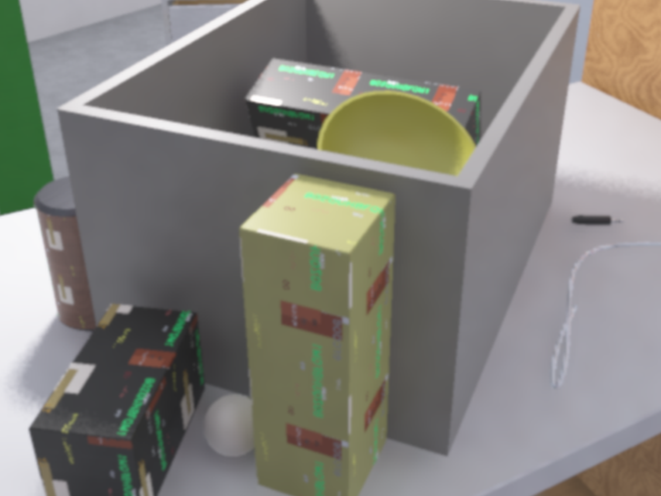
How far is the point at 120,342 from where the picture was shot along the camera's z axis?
606 mm

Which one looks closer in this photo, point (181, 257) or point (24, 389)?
point (181, 257)

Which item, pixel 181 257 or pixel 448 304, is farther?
pixel 181 257

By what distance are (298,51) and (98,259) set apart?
1.215 ft

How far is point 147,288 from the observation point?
653 mm

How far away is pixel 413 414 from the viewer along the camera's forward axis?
60.7 cm

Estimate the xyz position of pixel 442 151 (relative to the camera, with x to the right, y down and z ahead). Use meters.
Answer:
(0.094, -0.081, 0.705)

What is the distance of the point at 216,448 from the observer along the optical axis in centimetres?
60.0

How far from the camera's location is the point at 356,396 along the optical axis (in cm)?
52.9

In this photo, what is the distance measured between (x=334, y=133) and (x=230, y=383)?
0.214 metres

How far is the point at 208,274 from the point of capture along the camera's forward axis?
24.37 inches

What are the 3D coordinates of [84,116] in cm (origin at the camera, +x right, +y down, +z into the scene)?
(-17.2, -9.1, 58.9)

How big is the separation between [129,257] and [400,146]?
0.240m

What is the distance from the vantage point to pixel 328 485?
1.850 ft

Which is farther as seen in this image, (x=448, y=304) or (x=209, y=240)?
(x=209, y=240)

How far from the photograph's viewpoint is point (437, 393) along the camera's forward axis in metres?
0.588

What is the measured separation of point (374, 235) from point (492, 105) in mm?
436
